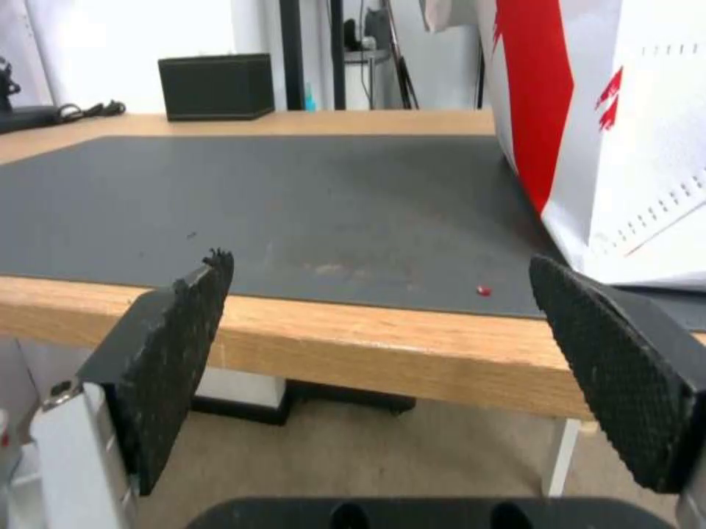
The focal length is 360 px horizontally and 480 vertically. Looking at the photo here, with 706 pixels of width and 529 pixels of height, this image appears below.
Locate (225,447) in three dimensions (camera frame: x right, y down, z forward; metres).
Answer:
(-0.411, 0.442, 1.135)

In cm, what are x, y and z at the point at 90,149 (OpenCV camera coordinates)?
(-45.2, -14.4, 61.1)

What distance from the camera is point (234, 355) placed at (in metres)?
0.245

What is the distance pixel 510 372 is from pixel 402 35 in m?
2.994

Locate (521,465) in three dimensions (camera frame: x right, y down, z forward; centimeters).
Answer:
(48.4, 44.6, 103.9)

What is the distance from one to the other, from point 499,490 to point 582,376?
3.461ft

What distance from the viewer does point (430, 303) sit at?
9.33 inches

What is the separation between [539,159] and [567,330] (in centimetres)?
16.9

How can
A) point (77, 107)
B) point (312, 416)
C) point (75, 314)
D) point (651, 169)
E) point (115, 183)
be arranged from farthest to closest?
point (312, 416)
point (77, 107)
point (115, 183)
point (75, 314)
point (651, 169)

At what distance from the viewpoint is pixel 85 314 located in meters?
0.265

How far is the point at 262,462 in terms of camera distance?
1.092 metres

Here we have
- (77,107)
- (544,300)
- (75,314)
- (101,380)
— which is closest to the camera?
(101,380)

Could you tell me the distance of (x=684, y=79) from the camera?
190 mm

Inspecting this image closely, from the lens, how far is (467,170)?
436 mm

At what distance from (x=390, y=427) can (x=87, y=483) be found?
3.837 feet

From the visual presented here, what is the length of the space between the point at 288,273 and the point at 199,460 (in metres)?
1.041

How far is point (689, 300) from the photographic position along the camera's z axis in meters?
0.217

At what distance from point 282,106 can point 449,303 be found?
99.8 centimetres

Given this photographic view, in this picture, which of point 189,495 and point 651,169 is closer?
point 651,169

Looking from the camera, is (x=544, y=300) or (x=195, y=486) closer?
(x=544, y=300)

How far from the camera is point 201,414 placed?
124.1 cm

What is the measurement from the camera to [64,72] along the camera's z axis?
938mm

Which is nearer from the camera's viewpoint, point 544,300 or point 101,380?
point 101,380
